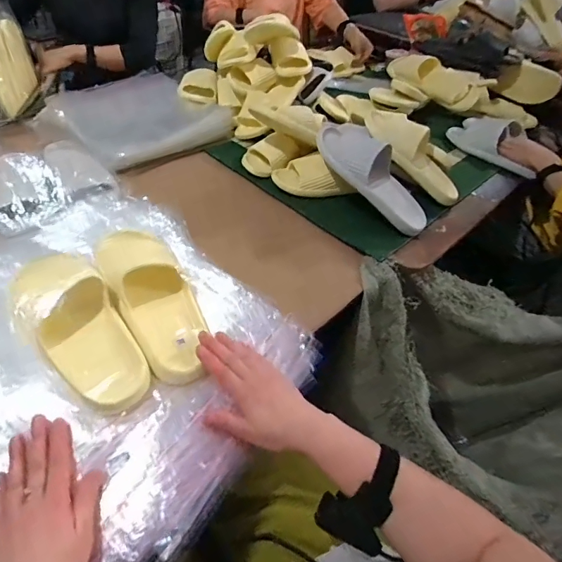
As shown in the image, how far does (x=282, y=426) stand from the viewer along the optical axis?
49.7cm

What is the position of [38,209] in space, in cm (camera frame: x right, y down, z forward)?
(-44.2, -13.2, 71.0)

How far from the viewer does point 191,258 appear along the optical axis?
645 millimetres

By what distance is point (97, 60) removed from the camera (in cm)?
119.0

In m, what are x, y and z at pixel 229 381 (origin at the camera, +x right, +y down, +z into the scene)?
(-0.064, 0.120, 0.524)

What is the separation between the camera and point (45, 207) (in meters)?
0.712

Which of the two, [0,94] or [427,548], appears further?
[0,94]

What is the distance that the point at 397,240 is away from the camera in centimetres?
79.1

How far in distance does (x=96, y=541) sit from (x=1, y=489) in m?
0.112

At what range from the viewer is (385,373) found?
0.766m

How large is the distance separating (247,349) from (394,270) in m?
0.332

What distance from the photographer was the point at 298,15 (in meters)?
1.652

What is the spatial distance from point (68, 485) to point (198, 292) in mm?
261

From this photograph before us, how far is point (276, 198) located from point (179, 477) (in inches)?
21.71

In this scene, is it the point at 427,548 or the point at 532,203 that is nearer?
the point at 427,548

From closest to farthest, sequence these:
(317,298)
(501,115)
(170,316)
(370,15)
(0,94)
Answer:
(170,316) < (317,298) < (0,94) < (501,115) < (370,15)

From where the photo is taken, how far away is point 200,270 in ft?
2.022

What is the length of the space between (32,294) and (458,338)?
2.777ft

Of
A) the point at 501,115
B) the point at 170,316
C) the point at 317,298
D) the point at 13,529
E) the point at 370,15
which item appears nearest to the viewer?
the point at 13,529

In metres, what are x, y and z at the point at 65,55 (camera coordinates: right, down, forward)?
(-0.673, -0.701, 1.147)

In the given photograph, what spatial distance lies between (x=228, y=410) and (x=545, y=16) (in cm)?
180.2

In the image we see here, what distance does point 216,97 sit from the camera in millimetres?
1073

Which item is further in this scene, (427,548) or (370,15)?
(370,15)
